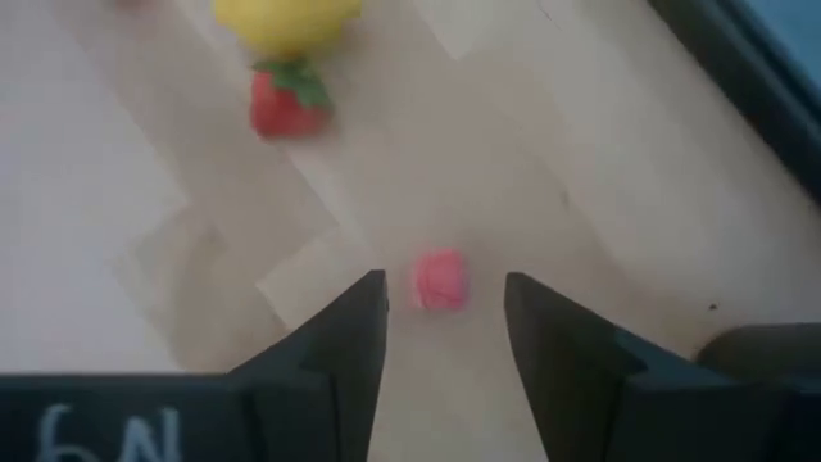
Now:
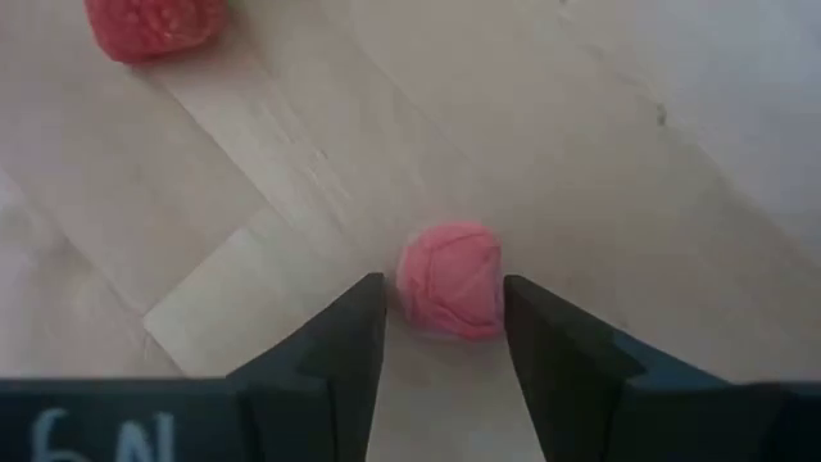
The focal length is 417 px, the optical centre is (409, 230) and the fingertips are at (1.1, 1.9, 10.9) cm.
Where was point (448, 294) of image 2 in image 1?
[438, 288]
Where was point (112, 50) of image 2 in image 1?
[258, 128]
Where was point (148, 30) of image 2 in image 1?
[281, 120]
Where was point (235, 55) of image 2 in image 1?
[327, 137]
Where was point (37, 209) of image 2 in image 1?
[201, 211]
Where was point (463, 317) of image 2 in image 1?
[447, 299]
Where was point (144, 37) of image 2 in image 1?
[278, 124]
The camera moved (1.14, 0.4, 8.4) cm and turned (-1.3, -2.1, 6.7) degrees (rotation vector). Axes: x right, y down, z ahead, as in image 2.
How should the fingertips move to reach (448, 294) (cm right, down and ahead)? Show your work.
Match in image 1: (438, 288)
Lens distortion: small
Without the rotation = (438, 288) rotated by (1.3, 2.1, -6.7) degrees = (459, 274)
Disparity in y = 274 - 294 = -20 px
Pixels from centre = 274 - 230 = 44 px
Depth = (focal length * move down - pixels from centre * move ahead) / disparity = (417 * 0.4 - 44 * 8.4) / (-20) = (166.8 - 369.6) / (-20) = -202.8 / (-20) = 10.1 cm
Right of the camera = (x - centre x) * depth / focal length = (448 - 409) * 10.1 / 417 = 0.9 cm
Down from the camera = (y - centre y) * depth / focal length = (294 - 230) * 10.1 / 417 = 1.6 cm
From the fingertips = (right, down, depth) - fingertips = (0.9, 1.6, 10.1) - (1.1, 1.9, 10.9) = (-0.2, -0.3, -0.8) cm
Between the fingers? yes
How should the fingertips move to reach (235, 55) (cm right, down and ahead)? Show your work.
Match in image 1: (327, 137)
Lens distortion: small
Without the rotation = (327, 137) rotated by (1.3, 2.1, -6.7) degrees = (332, 137)
Disparity in x = 332 - 235 = 97 px
Pixels from centre = 332 - 409 = -77 px
Depth = (focal length * move right - pixels from centre * move ahead) / disparity = (417 * 1.14 - (-77) * 8.4) / 97 = (475.38 - (-646.8)) / 97 = 1122.18 / 97 = 11.6 cm
Right of the camera = (x - centre x) * depth / focal length = (235 - 409) * 11.6 / 417 = -4.8 cm
Down from the camera = (y - centre y) * depth / focal length = (55 - 230) * 11.6 / 417 = -4.9 cm
From the fingertips = (right, down, depth) - fingertips = (-4.8, -4.9, 11.6) - (1.1, 1.9, 10.9) = (-5.9, -6.8, 0.7) cm
Between the fingers? no
